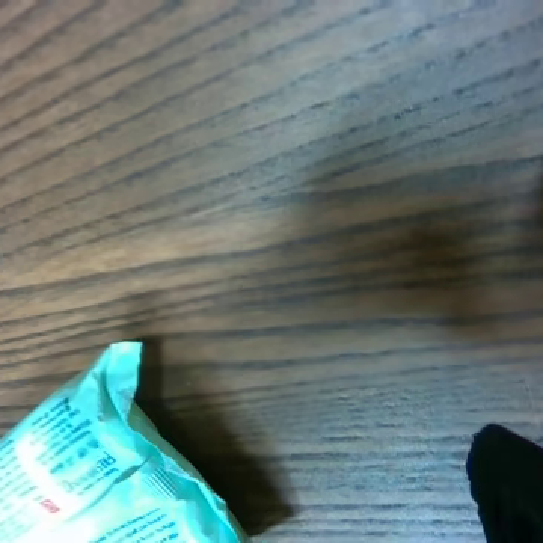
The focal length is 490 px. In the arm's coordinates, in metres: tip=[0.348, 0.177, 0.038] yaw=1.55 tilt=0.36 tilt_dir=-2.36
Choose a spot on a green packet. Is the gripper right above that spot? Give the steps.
Green packet: pixel (85, 477)
Where the gripper would land: (280, 364)
Offset right in the picture ~ -0.047 m
Offset up in the picture ~ -0.027 m
Picture right, in the arm's axes = (cos(yaw), sin(yaw)) = (cos(1.55), sin(1.55)) = (0.021, 1.000)
Picture up, in the arm's axes = (-sin(yaw), cos(yaw)) = (-1.000, 0.021)
Move = offset right * picture right + offset up * picture up = -0.047 * (0.021, 1.000) + (-0.027) * (-1.000, 0.021) = (0.026, -0.048) m
Target = tip + move = (0.348, 0.177) + (0.026, -0.048) = (0.374, 0.129) m
Distance to move = sqrt(0.026**2 + (-0.048)**2) = 0.055 m
Lined up (within 0.02 m)? 0.055 >= 0.02, so no
